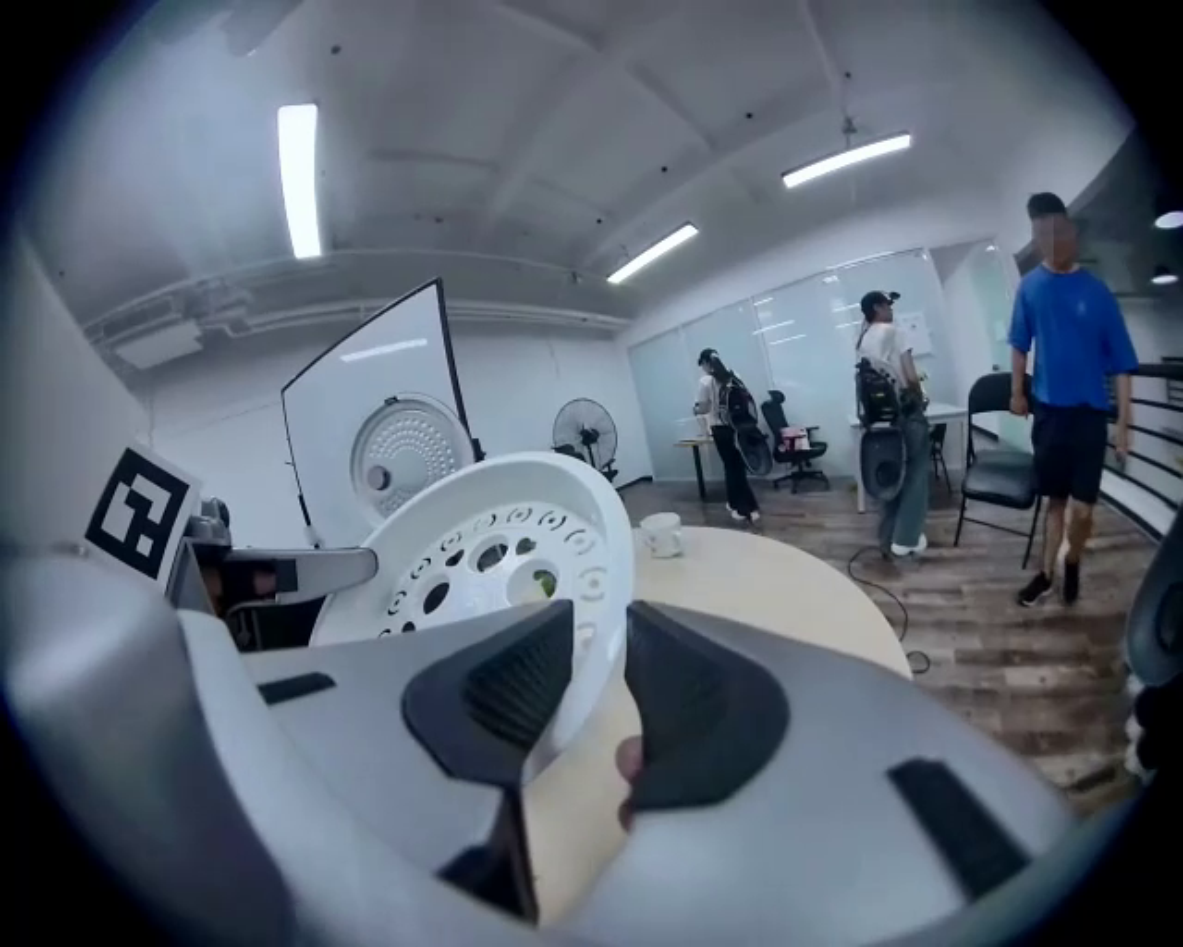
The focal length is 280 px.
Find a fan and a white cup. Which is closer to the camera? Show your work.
Fan: at (585, 430), depth ≈ 284.8 cm
White cup: at (662, 528), depth ≈ 64.4 cm
Compare the depths: 64.4 < 284.8
Closer to the camera: white cup
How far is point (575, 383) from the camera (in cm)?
409.7
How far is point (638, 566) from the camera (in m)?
0.648
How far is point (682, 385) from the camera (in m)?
4.000
